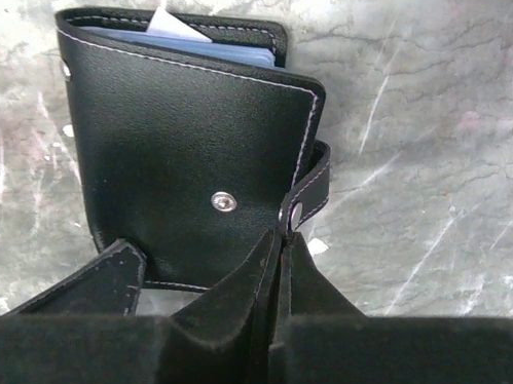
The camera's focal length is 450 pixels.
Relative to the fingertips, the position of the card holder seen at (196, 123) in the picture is higher.
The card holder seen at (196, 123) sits 5 cm from the gripper's fingertips.
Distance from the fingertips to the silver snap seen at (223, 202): 3 cm.
